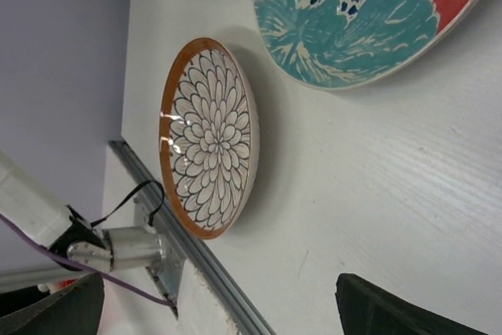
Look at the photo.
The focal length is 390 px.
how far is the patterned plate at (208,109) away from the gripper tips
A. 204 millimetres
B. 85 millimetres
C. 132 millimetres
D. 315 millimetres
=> D
